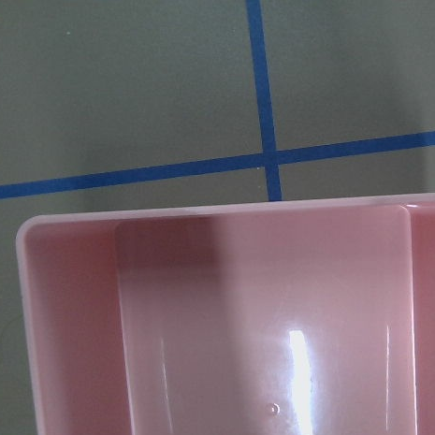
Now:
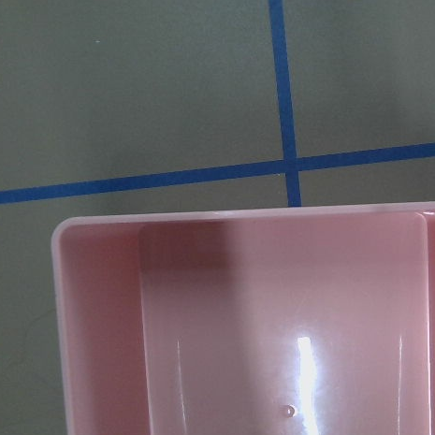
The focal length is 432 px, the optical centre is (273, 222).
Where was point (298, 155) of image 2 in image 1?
[278, 148]
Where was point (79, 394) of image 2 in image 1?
[50, 398]
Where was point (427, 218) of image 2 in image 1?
[410, 211]
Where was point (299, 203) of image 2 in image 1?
[280, 197]
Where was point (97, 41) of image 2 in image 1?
[68, 33]
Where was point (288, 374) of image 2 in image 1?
[271, 372]
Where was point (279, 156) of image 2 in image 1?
[258, 149]
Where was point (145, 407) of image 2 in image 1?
[125, 408]
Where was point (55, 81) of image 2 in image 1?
[26, 75]
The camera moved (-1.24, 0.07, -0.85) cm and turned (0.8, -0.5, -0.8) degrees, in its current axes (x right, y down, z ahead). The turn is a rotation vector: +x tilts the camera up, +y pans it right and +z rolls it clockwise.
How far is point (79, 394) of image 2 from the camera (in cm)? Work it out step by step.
Match in image 1: (50, 398)
Lens distortion: small
Without the rotation = (50, 398) rotated by (-0.8, 0.5, 0.8) degrees = (51, 401)
Parallax in x = 51 − 79 = -28 px
Pixels from centre = 51 − 273 = -222 px
Depth = (focal length × move right − pixels from centre × move ahead) ÷ parallax = (432 × (-1.24) − (-222) × (-0.85)) ÷ (-28) = (-535.68 − 188.7) ÷ (-28) = -724.38 ÷ (-28) = 25.9 cm
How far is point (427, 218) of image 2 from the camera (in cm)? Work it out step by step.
Match in image 1: (410, 211)
Lens distortion: small
Without the rotation = (410, 211) rotated by (-0.8, 0.5, 0.8) degrees = (414, 219)
Parallax in x = 414 − 427 = -13 px
Pixels from centre = 414 − 273 = 141 px
Depth = (focal length × move right − pixels from centre × move ahead) ÷ parallax = (432 × (-1.24) − 141 × (-0.85)) ÷ (-13) = (-535.68 − (-119.85)) ÷ (-13) = -415.83 ÷ (-13) = 32.0 cm
